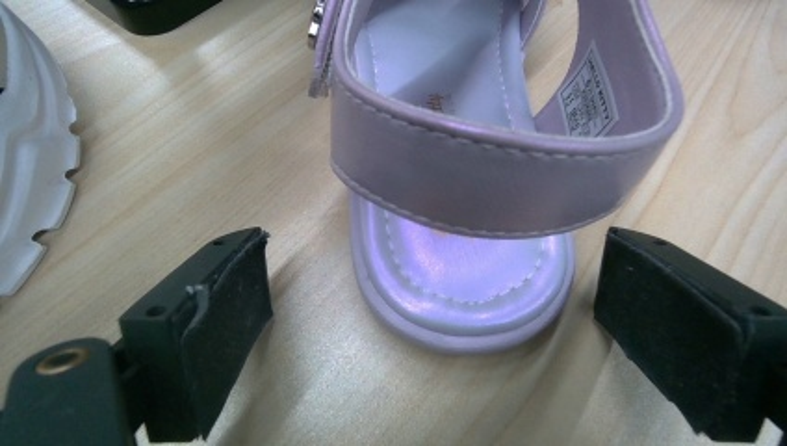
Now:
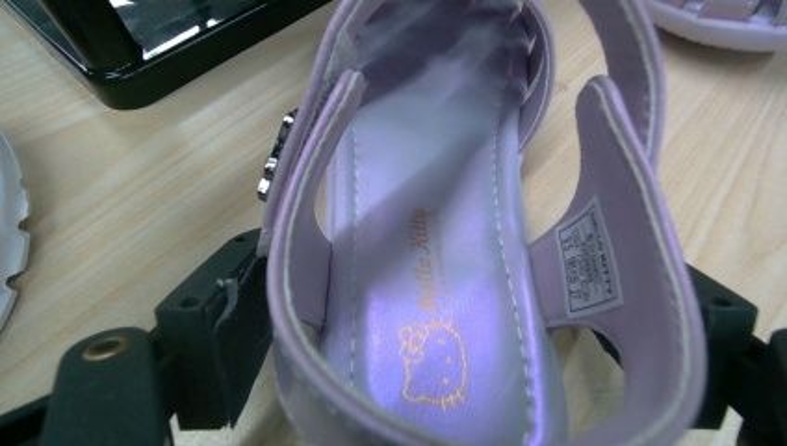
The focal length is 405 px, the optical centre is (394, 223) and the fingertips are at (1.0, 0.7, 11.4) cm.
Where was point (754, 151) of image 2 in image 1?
[736, 49]
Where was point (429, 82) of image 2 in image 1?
out of view
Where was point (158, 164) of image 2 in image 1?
[187, 79]
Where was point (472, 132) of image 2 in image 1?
[477, 34]
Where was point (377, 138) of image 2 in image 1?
[391, 42]
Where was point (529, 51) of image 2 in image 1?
out of view
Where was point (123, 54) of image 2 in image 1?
out of view
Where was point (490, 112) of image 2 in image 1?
[493, 17]
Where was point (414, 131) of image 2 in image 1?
[424, 34]
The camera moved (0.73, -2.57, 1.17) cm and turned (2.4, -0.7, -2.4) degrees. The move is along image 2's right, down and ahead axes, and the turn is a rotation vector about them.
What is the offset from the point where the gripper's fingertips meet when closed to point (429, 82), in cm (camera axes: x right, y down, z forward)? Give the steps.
In image 1: out of view, so can't triangulate
Depth ≈ 11.9 cm
Right of the camera = (x - centre x) × depth / focal length = (429 - 394) × 11.9 / 405 = 1.0 cm
Down from the camera = (y - centre y) × depth / focal length = (82 - 223) × 11.9 / 405 = -4.1 cm
From the fingertips = (right, down, depth) - fingertips = (1.0, -4.1, 11.9) - (1.0, 0.7, 11.4) = (0.0, -4.8, 0.5) cm
Between the fingers? no
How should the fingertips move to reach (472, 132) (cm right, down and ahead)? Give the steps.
In image 1: (477, 34)
Lens distortion: small
Without the rotation = (477, 34) rotated by (-2.4, 0.7, 2.4) degrees = (488, 57)
Shift in y = 57 - 132 = -75 px
Pixels from centre = 57 - 223 = -166 px
Depth = (focal length × move down - pixels from centre × move ahead) / shift = (405 × (-2.57) - (-166) × 1.17) / (-75) = (-1040.85 - (-194.22)) / (-75) = -846.63 / (-75) = 11.3 cm
Right of the camera = (x - centre x) × depth / focal length = (472 - 394) × 11.3 / 405 = 2.2 cm
Down from the camera = (y - centre y) × depth / focal length = (132 - 223) × 11.3 / 405 = -2.5 cm
From the fingertips = (right, down, depth) - fingertips = (2.2, -2.5, 11.3) - (1.0, 0.7, 11.4) = (1.2, -3.2, -0.1) cm
Between the fingers? no
